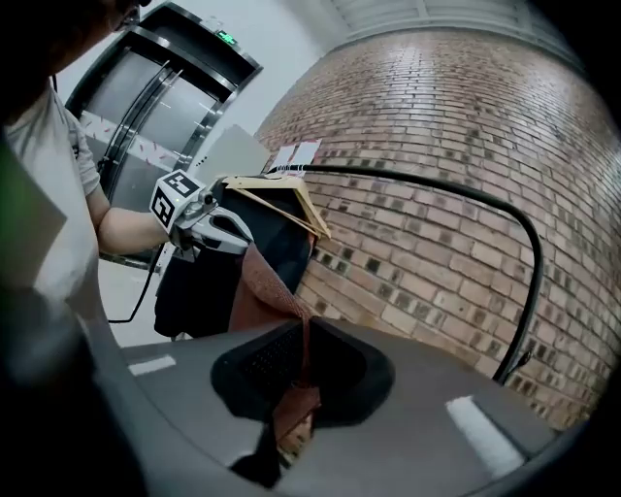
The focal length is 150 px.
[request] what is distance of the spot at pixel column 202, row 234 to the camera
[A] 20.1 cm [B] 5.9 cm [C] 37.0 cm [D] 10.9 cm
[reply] A
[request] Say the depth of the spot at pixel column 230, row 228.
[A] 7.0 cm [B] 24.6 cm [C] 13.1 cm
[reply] B
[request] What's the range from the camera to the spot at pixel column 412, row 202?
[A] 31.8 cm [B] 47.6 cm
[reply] B
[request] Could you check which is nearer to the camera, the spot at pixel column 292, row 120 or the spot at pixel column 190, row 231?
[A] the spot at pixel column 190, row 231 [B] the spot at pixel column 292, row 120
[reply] A
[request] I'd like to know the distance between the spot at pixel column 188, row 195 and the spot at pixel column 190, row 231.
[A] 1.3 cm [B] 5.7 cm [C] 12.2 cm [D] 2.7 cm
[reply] B
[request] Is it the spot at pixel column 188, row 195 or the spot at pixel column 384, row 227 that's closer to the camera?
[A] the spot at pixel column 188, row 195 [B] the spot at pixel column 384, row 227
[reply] A
